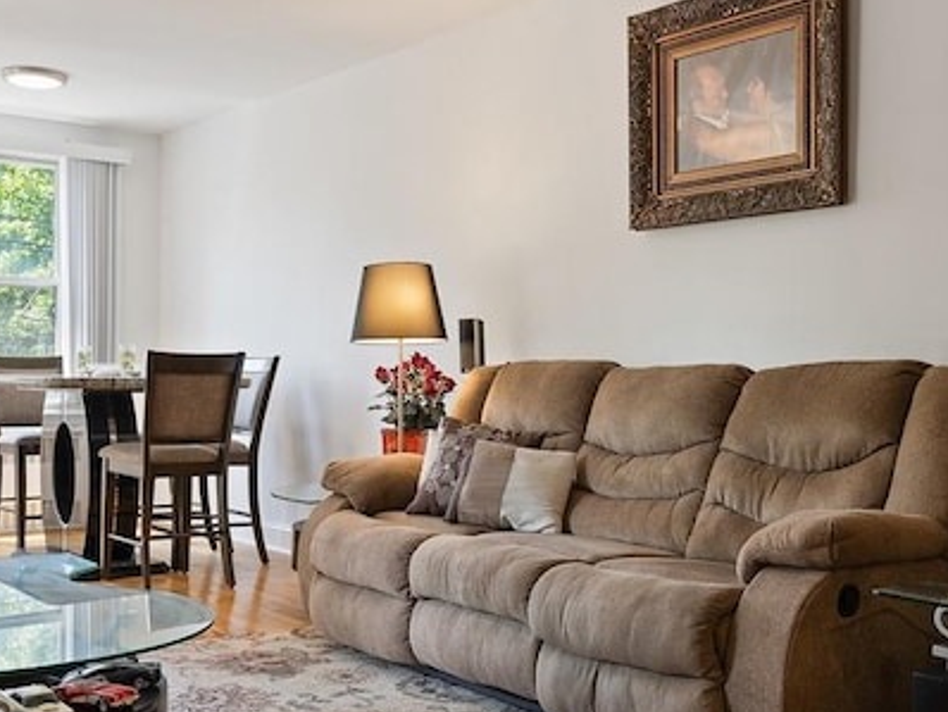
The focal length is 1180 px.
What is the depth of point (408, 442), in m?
5.023
